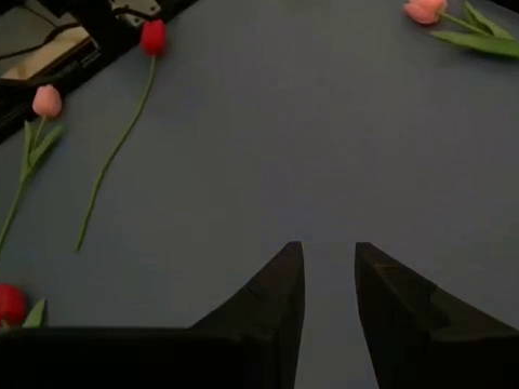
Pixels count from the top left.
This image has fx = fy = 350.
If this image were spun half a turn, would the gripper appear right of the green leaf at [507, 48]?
yes
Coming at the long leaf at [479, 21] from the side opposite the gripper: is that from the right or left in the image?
right
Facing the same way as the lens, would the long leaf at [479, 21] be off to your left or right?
right
